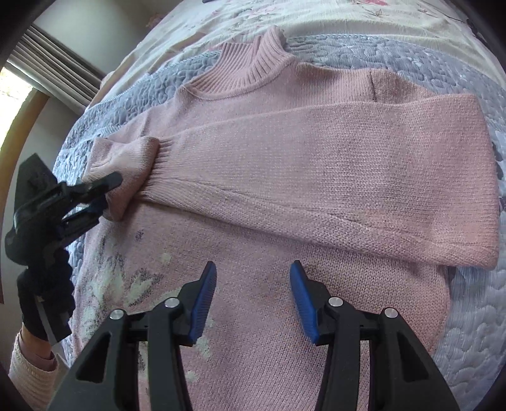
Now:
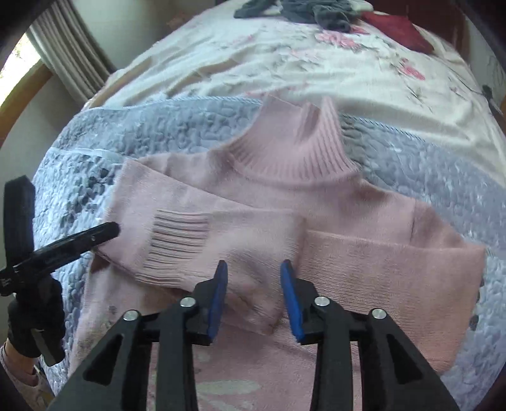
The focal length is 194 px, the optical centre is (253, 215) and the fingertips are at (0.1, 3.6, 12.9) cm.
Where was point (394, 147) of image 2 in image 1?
[346, 46]
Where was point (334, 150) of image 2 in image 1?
[272, 51]
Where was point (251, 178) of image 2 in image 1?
[211, 98]
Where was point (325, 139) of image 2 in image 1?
[264, 49]
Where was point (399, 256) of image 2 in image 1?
[360, 111]
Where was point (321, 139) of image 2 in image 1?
[261, 50]
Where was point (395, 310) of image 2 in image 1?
[377, 168]
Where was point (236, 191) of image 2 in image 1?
[199, 111]
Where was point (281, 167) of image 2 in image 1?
[235, 82]
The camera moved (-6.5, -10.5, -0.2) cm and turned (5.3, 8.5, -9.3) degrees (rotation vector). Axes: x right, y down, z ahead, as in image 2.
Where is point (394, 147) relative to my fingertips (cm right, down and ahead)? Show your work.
In image 1: (346, 46)
Lens distortion: too large to triangulate
Depth by eye ~ 21.7 cm
Right of the camera ~ 20.7 cm
Down from the camera ~ -9.9 cm
Offset = (right, down, depth) - fingertips = (20.7, -9.9, 21.7) - (0.1, 3.6, 12.9) = (20.6, -13.5, 8.8) cm
Between the fingers? no
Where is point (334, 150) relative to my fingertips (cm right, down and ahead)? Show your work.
In image 1: (272, 51)
Lens distortion: large, but it mostly cancels out here
Without the rotation = (272, 51) rotated by (-5.3, -8.5, 9.3) degrees = (266, 84)
Shift in x = 266 - 334 = -68 px
Pixels from centre = 266 - 253 = 13 px
Depth = (focal length * move right - pixels from centre * move ahead) / shift = (194 * (-6.5) - 13 * (-0.2)) / (-68) = (-1261 - (-2.6)) / (-68) = -1258.4 / (-68) = 18.5 cm
Right of the camera ~ 8.6 cm
Down from the camera ~ -6.8 cm
Offset = (right, down, depth) - fingertips = (8.6, -6.8, 18.5) - (0.1, 3.6, 12.9) = (8.5, -10.4, 5.6) cm
Between the fingers? no
